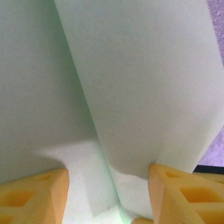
Seen from the gripper's frame, the fingertips reach the paper at (141, 68) by moving 1.5 centimetres to the right, 4.6 centimetres up and 1.6 centimetres forward.
